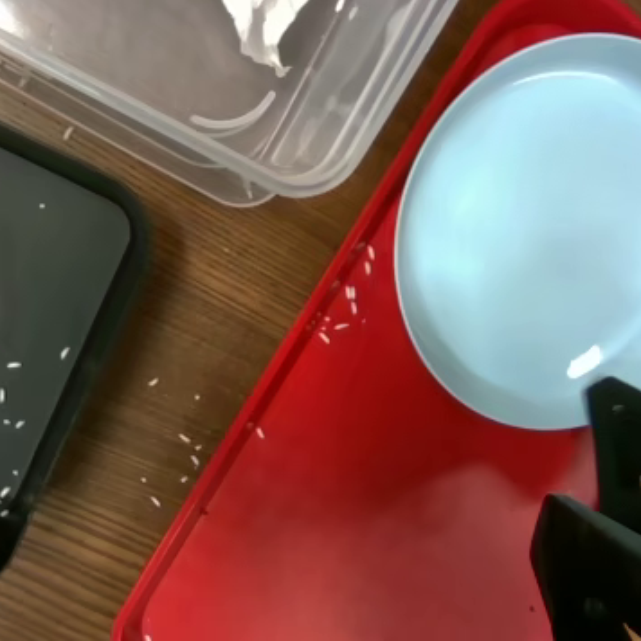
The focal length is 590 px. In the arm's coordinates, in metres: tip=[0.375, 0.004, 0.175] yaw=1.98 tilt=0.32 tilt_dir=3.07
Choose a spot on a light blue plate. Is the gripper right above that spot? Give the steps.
Light blue plate: at (575, 216)
Spot straight below the gripper: (193, 321)
Error right in the picture ≈ 0.188 m
Error up in the picture ≈ 0.051 m
Picture right, in the arm's axes = (cos(yaw), sin(yaw)) = (cos(1.98), sin(1.98)) = (-0.398, 0.917)
Picture up, in the arm's axes = (-sin(yaw), cos(yaw)) = (-0.917, -0.398)
Move = error right × picture right + error up × picture up = 0.188 × (-0.398, 0.917) + 0.051 × (-0.917, -0.398) = (-0.122, 0.152) m
Target = tip + move = (0.375, 0.004) + (-0.122, 0.152) = (0.253, 0.156) m
Length of the move = √((-0.122)² + 0.152²) = 0.195 m
Lined up (within 0.02 m)? 0.195 ≥ 0.02, so no
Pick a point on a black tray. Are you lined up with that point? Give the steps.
Black tray: at (67, 247)
Spot straight below the gripper: (193, 321)
Error right in the picture ≈ -0.056 m
Error up in the picture ≈ 0.034 m
Picture right, in the arm's axes = (cos(yaw), sin(yaw)) = (cos(1.98), sin(1.98)) = (-0.398, 0.917)
Picture up, in the arm's axes = (-sin(yaw), cos(yaw)) = (-0.917, -0.398)
Move = error right × picture right + error up × picture up = -0.056 × (-0.398, 0.917) + 0.034 × (-0.917, -0.398) = (-0.009, -0.065) m
Target = tip + move = (0.375, 0.004) + (-0.009, -0.065) = (0.366, -0.061) m
Length of the move = √((-0.009)² + (-0.065)²) = 0.066 m
Lined up (within 0.02 m)? 0.066 ≥ 0.02, so no
